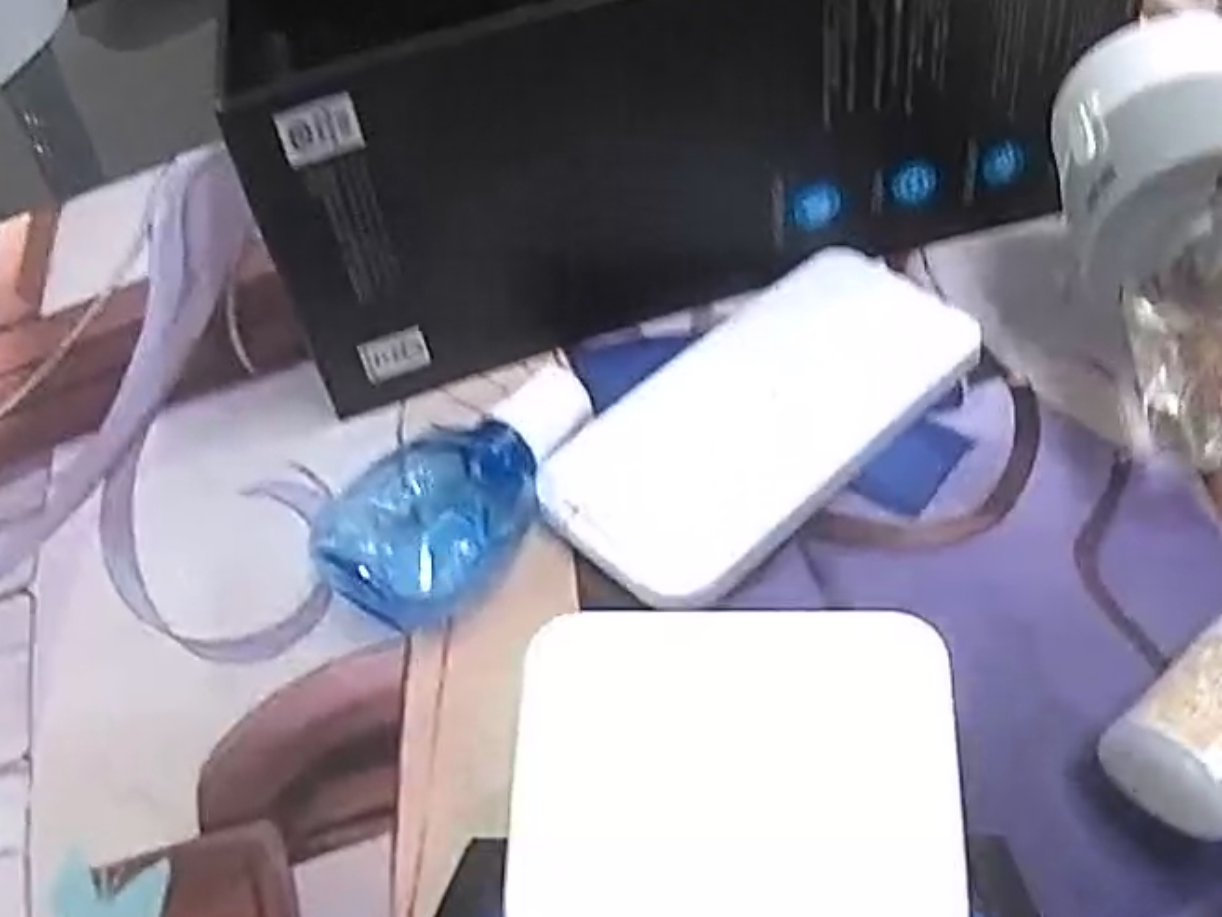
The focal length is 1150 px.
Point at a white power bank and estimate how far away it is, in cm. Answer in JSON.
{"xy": [767, 425], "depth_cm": 19.6}
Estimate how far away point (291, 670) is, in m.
0.179
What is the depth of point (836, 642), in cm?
11.9
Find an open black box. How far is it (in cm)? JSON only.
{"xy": [674, 80], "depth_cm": 18.0}
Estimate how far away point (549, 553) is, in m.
0.190
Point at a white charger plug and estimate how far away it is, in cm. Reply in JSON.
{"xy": [733, 871], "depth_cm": 10.7}
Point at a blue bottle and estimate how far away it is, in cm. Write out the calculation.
Pixel: (423, 527)
Edge pixels: (415, 440), (512, 548)
Size in pixels = sqrt((512 - 415)^2 + (548 - 440)^2) = 145 px
True size: about 2.4 cm
Depth = focal length * true size / size in pixels = 1150 * 2.4 / 145 = 19.0 cm
